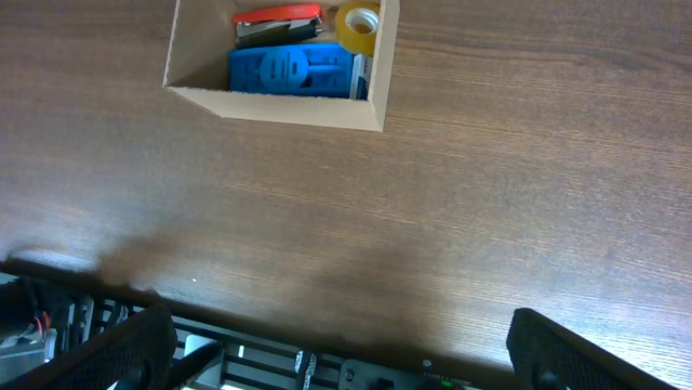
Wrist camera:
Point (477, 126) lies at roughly 0.355 m from the camera.
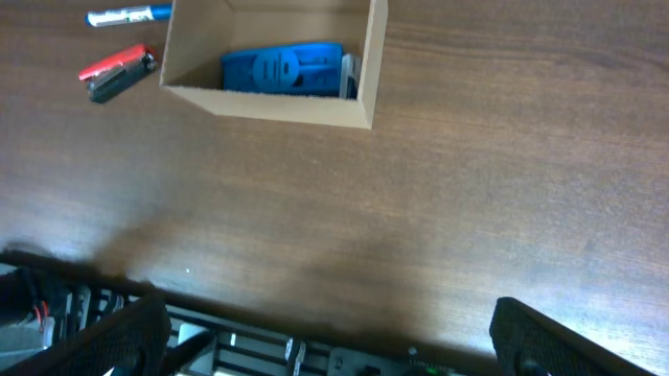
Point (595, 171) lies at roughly 0.328 m from the camera.
